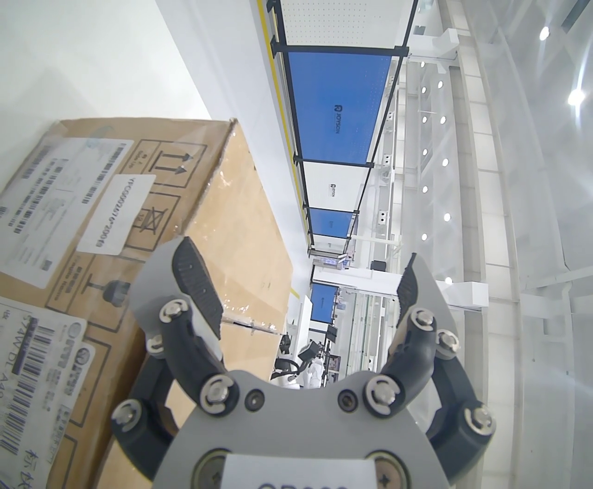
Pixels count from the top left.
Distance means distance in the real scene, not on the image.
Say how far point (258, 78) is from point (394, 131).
18.5 feet
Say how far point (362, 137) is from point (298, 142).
2.7 feet
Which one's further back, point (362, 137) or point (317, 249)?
point (317, 249)
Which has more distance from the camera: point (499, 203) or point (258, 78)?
point (499, 203)
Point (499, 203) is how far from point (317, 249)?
13.7 feet
